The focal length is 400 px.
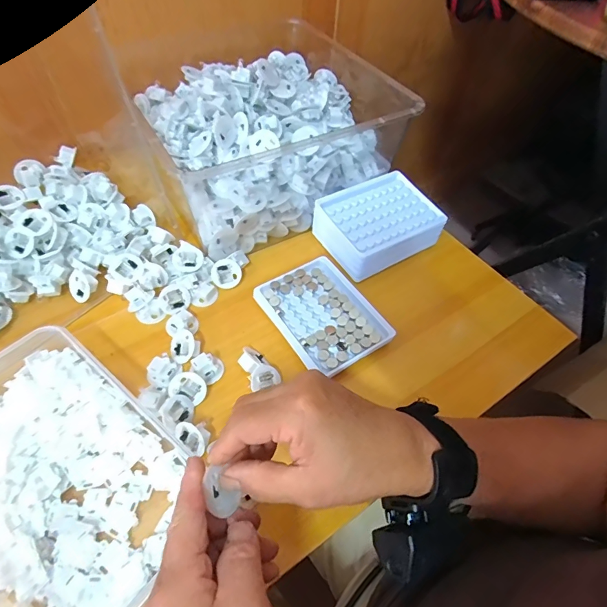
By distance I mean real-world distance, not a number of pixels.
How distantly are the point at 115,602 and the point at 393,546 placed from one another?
19.5cm

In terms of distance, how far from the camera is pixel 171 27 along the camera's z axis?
544mm

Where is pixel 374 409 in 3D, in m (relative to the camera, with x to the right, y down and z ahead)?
(0.046, 0.069, 0.260)

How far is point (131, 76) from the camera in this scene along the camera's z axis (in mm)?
545

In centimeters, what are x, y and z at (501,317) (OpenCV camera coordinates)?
(21.8, 1.6, 44.4)

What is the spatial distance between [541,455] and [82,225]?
0.490 metres

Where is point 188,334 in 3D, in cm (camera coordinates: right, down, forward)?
(-11.4, 3.1, 39.9)

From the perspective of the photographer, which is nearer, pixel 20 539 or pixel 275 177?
pixel 20 539

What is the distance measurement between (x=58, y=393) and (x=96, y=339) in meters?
0.073

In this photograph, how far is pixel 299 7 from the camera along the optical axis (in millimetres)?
612

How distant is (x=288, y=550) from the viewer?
0.299 m

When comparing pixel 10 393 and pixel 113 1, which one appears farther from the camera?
pixel 113 1

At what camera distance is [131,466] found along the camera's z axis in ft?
1.097

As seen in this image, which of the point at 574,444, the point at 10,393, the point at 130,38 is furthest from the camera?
the point at 130,38

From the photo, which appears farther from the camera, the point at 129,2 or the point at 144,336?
the point at 129,2

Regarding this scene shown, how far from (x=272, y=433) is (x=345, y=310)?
8.46 inches

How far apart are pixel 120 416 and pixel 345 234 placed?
29.2 centimetres

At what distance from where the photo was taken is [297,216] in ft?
1.608

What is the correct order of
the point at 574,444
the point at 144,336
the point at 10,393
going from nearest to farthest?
the point at 574,444, the point at 10,393, the point at 144,336

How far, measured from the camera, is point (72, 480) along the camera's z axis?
0.324 metres

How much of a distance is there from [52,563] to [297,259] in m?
0.360

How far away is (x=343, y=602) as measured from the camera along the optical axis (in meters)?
0.341

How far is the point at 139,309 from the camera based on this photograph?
0.425m
